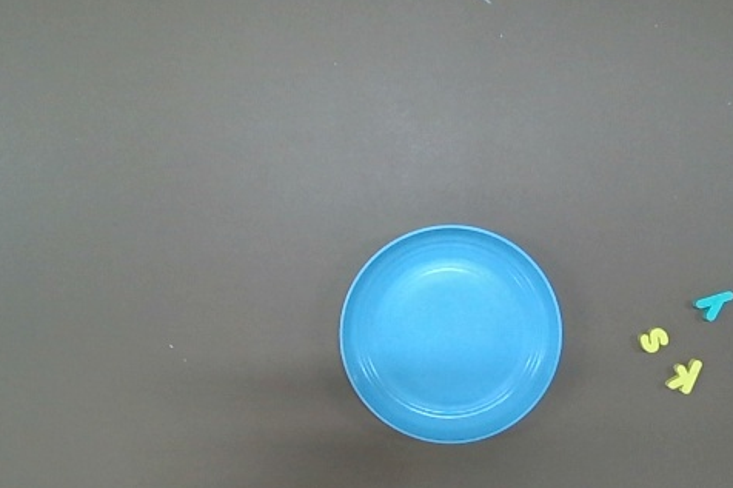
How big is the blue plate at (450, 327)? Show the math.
True size ≈ 19.6 cm
Opposite edges: (341, 334), (561, 334)
Size in pixels = 561 - 341 = 220 px
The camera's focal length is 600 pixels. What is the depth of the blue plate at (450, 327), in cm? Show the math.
Depth = focal length · true size / size in pixels = 600 · 19.6 / 220 = 53.5 cm
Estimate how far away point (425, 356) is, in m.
0.552
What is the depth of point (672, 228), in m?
0.542
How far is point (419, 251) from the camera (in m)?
0.538
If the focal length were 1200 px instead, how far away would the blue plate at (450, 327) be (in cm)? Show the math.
Depth = focal length · true size / size in pixels = 1200 · 19.6 / 220 = 106.9 cm
